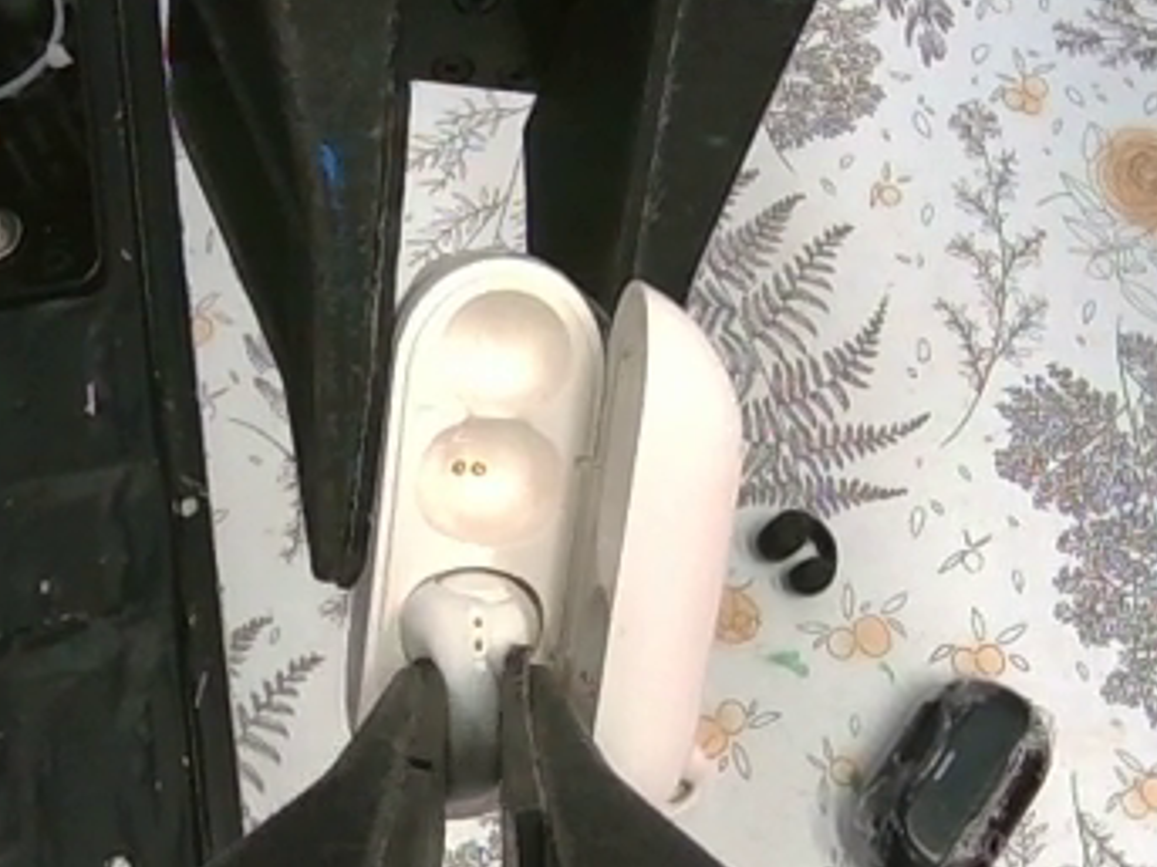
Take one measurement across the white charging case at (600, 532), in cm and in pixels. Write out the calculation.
Actual size ≈ 3.8 cm
Endpoints: (381, 496), (727, 553)
Size in pixels = √((727 - 381)² + (553 - 496)²) = 351 px
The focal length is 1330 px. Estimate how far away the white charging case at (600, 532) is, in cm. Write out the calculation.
Depth = focal length × actual size / size in pixels = 1330 × 3.8 / 351 = 14.4 cm
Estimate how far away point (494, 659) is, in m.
0.147
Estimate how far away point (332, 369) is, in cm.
14.9
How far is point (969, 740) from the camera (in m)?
0.374
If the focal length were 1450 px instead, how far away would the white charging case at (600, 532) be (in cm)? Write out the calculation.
Depth = focal length × actual size / size in pixels = 1450 × 3.8 / 351 = 15.7 cm
